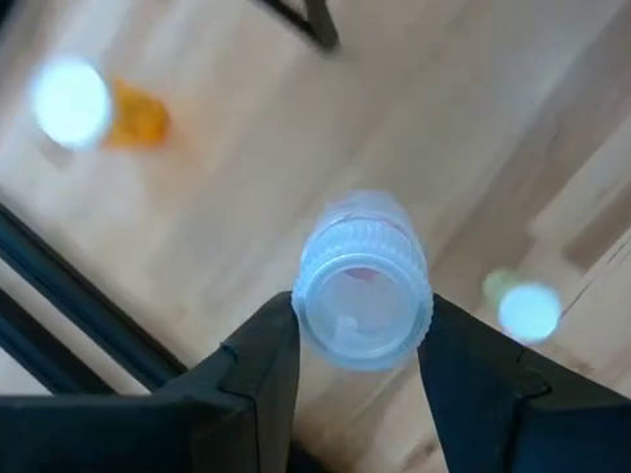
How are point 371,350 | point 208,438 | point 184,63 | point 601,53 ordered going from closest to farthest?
point 208,438 < point 371,350 < point 601,53 < point 184,63

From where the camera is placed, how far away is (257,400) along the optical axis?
2.39 inches

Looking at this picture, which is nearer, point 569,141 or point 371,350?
point 371,350

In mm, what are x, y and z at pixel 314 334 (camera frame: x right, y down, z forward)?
(0, 22, 95)

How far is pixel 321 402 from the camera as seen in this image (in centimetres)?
31.0

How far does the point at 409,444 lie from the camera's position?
30.1 centimetres

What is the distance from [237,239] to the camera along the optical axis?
0.308m

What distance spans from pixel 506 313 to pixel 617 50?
6.89 inches

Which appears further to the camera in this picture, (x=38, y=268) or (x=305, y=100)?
(x=38, y=268)

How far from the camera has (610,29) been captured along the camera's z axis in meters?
0.248

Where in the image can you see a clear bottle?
(360,283)

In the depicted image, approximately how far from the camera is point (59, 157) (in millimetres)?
324

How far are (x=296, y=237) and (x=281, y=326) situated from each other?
217 millimetres

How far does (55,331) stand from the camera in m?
0.336

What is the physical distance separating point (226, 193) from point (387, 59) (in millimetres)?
141

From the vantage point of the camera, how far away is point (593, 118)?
0.837 ft

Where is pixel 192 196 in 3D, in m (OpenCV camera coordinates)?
(-0.089, -0.029, 0.310)

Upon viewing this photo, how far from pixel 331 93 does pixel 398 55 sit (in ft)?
0.161
